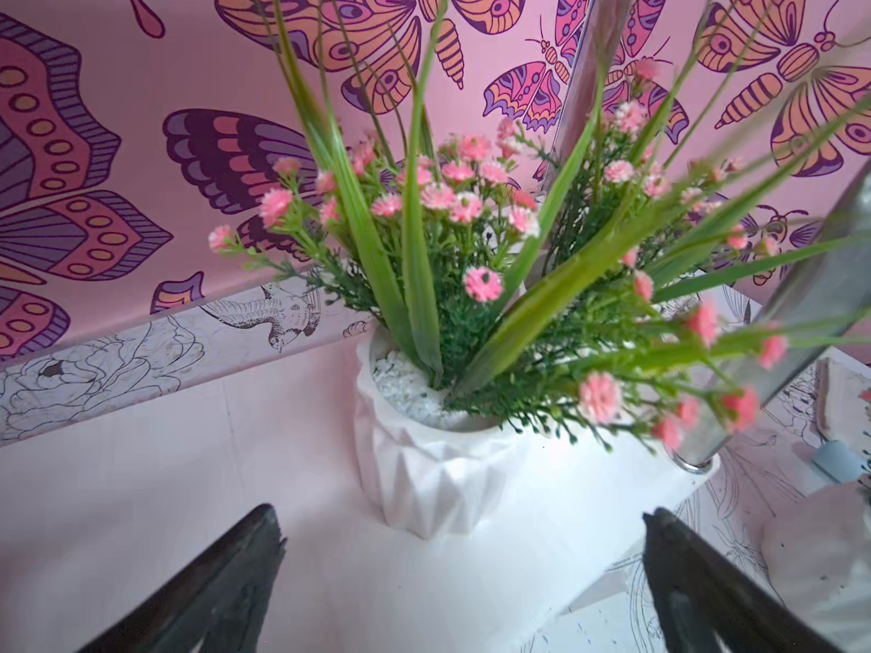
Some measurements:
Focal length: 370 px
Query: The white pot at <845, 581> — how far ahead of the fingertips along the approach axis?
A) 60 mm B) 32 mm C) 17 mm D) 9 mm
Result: A
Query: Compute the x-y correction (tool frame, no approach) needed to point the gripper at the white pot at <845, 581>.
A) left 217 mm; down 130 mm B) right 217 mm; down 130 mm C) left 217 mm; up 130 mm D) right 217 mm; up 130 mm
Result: B
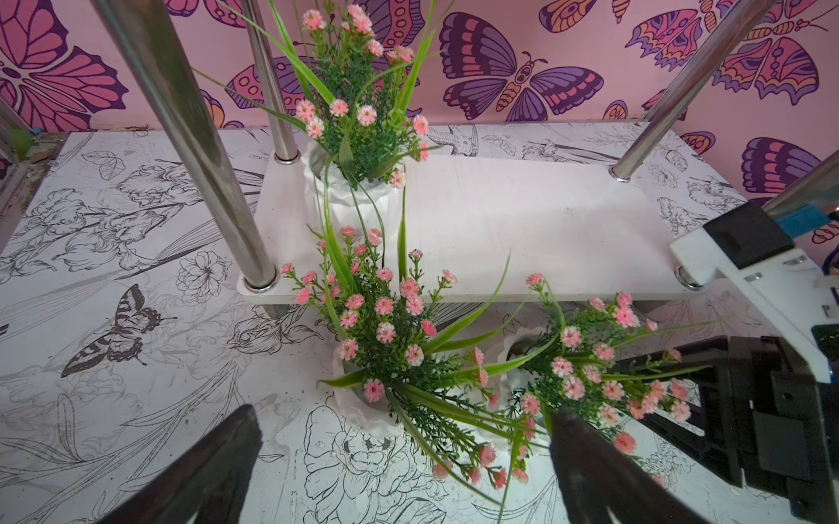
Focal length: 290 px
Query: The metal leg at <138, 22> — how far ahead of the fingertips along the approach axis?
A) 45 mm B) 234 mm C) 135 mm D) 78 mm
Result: D
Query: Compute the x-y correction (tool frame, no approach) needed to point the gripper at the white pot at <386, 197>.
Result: left 16 mm; up 18 mm
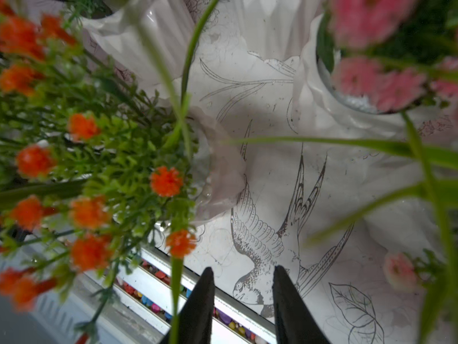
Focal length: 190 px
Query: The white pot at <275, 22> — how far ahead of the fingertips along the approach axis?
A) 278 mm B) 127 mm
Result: B
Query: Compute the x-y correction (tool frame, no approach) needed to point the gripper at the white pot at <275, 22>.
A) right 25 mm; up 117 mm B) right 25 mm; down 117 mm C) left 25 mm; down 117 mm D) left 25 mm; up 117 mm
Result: A
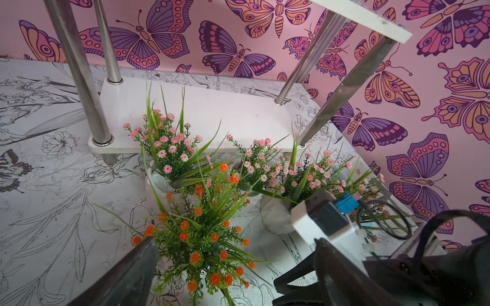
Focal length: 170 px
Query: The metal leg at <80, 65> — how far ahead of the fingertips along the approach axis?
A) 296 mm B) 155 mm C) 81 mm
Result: B
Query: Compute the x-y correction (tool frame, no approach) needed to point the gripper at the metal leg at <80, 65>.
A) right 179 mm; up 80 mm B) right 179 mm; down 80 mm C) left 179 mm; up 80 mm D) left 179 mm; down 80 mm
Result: C
